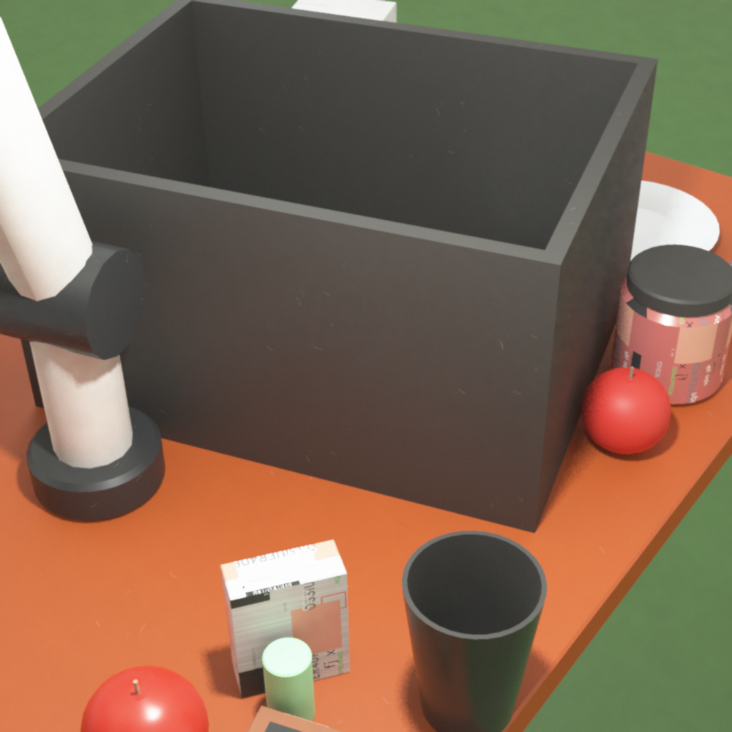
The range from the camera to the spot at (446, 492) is 34.6 inches.
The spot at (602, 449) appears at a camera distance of 37.0 inches.
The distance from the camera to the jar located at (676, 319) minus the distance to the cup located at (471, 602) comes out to 6.9 inches.
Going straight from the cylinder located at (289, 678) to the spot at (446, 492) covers 8.3 inches.
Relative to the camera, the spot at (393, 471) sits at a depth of 34.9 inches.
